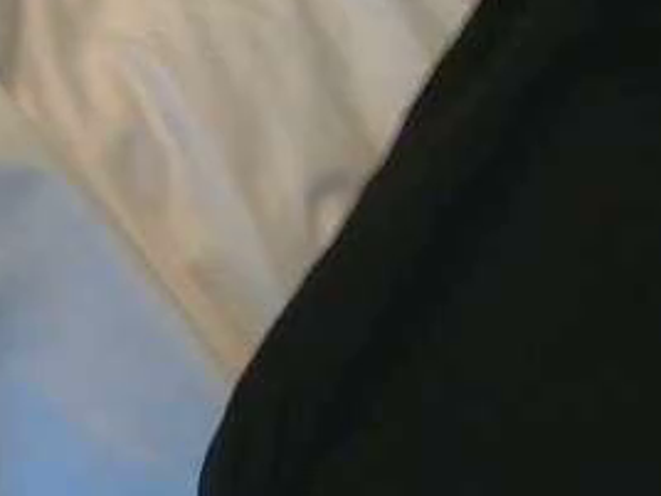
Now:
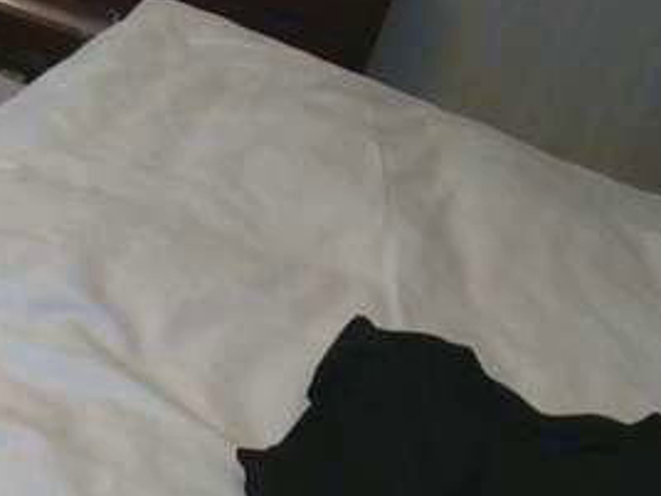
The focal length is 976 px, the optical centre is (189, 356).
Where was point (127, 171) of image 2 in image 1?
out of view
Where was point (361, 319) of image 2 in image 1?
out of view
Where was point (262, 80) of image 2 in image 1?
out of view
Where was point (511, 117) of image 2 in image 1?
out of view
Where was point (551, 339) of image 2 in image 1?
out of view
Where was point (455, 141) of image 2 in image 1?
out of view
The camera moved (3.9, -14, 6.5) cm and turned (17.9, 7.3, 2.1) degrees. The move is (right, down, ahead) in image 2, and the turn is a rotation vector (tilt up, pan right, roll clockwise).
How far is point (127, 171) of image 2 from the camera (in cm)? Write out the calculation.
Match in image 1: out of view, so can't triangulate
Depth by eye ≈ 89.1 cm
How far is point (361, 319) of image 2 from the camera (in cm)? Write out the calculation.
Match in image 1: out of view, so can't triangulate
Depth by eye ≈ 66.1 cm
